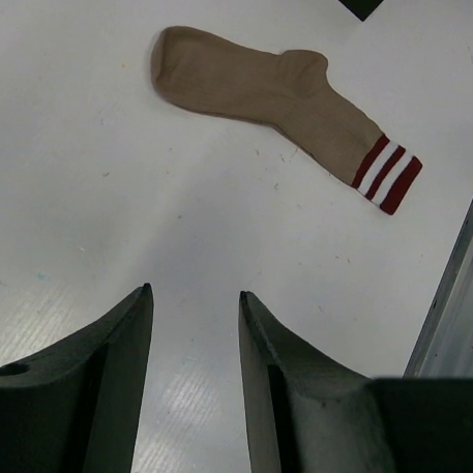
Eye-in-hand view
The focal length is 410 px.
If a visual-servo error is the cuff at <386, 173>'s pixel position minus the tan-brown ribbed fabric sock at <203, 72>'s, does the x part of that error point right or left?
right
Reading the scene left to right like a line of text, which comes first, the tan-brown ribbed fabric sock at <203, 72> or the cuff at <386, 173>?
the tan-brown ribbed fabric sock
